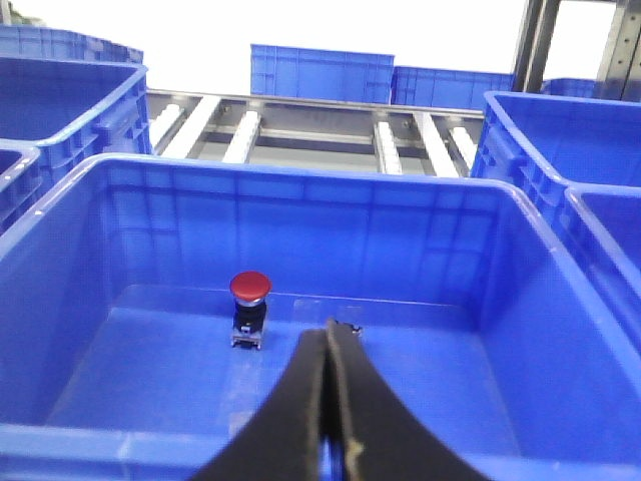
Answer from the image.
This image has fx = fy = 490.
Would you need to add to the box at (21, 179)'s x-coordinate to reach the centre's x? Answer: Yes.
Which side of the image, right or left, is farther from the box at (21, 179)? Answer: Right.
